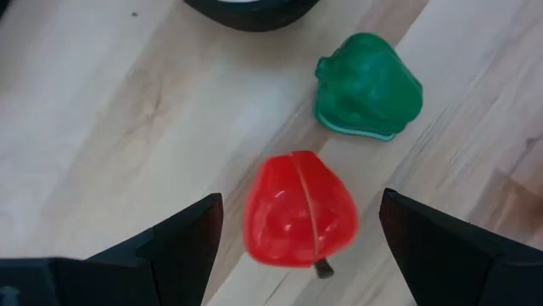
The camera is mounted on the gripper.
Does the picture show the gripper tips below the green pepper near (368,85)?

Yes.

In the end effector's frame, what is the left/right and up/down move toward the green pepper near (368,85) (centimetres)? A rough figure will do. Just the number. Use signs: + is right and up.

[+3, +4]

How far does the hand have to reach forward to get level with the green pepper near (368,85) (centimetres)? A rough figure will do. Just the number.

3

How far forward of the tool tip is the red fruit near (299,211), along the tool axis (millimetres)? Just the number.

13

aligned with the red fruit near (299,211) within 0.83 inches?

Yes.

